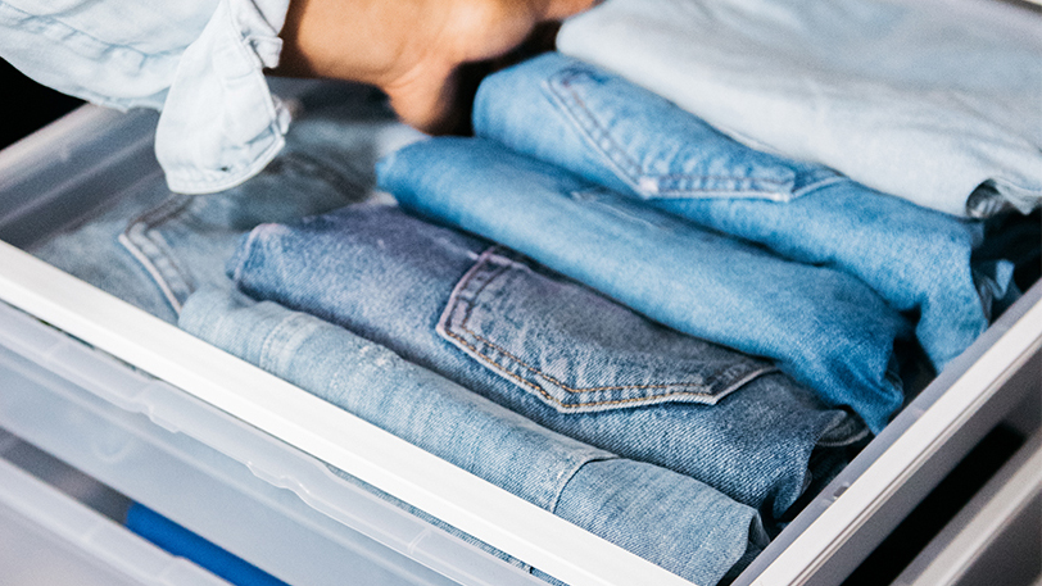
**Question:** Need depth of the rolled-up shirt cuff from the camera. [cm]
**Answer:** 99.0

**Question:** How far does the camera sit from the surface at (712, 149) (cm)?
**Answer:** 104.2

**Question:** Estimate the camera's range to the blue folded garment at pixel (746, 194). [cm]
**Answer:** 102.7

